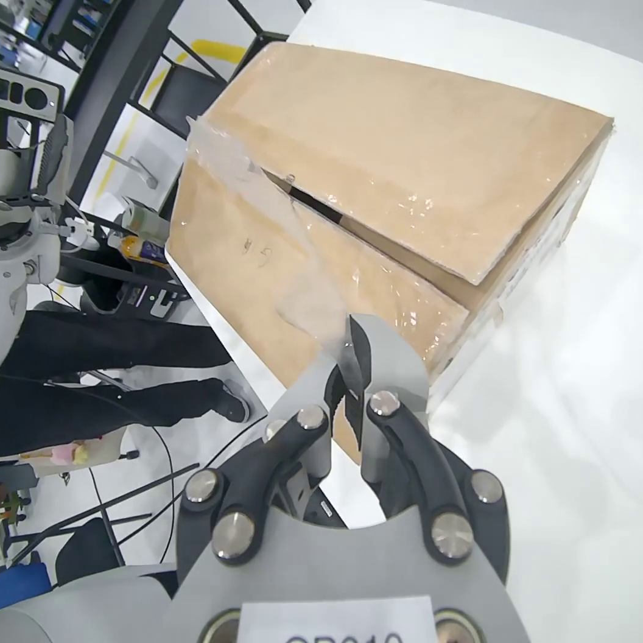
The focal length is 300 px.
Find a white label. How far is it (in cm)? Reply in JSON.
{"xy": [383, 619], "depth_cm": 5.1}
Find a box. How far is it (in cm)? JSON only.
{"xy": [446, 184], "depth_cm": 17.0}
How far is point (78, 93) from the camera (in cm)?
61.3
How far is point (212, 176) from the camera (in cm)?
28.0
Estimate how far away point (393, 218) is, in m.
0.176
